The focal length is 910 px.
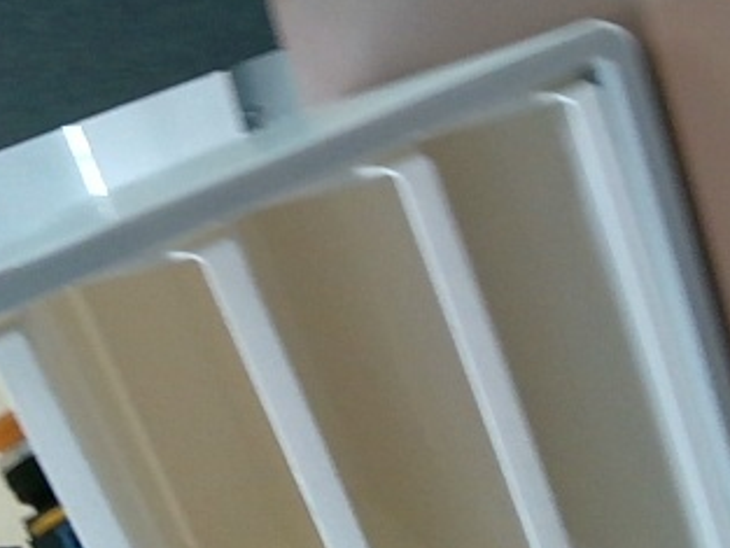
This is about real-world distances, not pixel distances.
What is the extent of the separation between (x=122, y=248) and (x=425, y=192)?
0.316 ft

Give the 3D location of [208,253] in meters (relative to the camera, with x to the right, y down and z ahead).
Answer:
(-0.046, -0.006, 0.267)

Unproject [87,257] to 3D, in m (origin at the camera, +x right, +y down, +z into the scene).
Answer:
(-0.078, -0.005, 0.252)

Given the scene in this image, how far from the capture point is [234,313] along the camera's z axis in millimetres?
273

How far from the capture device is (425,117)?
0.28 m

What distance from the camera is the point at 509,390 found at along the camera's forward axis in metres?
0.31

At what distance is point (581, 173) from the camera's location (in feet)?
1.05

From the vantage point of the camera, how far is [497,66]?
287mm

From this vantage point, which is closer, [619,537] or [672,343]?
[672,343]

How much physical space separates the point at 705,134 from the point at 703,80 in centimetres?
1.9

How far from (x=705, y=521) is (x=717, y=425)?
0.04m

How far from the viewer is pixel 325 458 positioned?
0.29 metres

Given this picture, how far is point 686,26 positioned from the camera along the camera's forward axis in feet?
0.93

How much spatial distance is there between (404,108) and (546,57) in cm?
5.3

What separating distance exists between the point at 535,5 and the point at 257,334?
0.589ft

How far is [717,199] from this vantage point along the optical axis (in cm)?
30.3

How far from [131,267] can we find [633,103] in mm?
173

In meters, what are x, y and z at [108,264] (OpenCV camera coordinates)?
(-0.072, -0.003, 0.254)

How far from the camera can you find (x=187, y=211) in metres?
0.26
